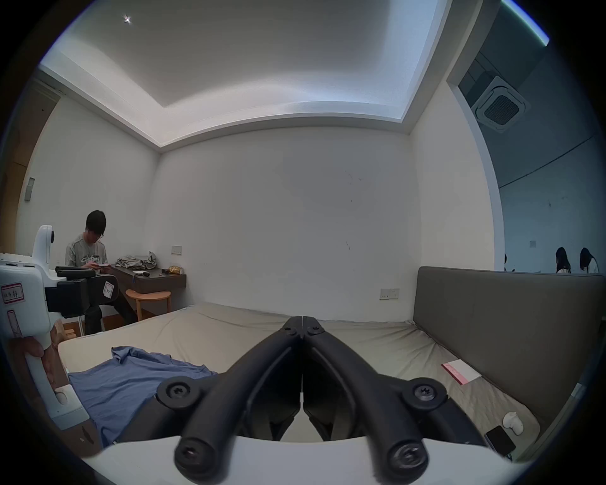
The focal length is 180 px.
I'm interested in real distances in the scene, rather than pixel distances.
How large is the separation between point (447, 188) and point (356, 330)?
1.24 m

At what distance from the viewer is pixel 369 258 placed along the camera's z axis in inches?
56.38

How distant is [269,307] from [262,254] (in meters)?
0.48

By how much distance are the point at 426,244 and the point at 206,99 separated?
2.84 meters

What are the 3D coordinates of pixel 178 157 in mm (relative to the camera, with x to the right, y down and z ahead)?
(-1676, -1146, 1856)

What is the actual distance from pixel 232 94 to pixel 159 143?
1.28 metres

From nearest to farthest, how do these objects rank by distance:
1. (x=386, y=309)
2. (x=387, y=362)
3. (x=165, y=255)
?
(x=387, y=362) → (x=386, y=309) → (x=165, y=255)

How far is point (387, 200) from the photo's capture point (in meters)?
1.45

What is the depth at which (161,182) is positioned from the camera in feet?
6.10

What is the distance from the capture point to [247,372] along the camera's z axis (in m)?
0.06

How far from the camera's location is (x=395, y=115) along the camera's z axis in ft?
4.63

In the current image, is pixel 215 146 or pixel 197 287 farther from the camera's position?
pixel 215 146

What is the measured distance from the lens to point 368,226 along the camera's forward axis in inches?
57.33

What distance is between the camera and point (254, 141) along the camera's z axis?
5.550 feet

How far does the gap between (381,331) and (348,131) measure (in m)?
1.84

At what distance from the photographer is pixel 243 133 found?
1.73 metres

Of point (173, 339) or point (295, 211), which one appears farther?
point (295, 211)

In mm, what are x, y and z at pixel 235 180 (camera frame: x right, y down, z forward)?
(-685, -634, 1669)

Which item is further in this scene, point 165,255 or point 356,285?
point 165,255

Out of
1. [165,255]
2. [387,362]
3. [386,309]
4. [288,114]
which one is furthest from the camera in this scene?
[165,255]

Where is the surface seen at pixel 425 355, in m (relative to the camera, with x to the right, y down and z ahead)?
(0.696, 0.642, 0.732)

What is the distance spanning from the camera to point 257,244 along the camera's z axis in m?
1.57

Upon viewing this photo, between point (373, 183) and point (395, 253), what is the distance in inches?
25.32
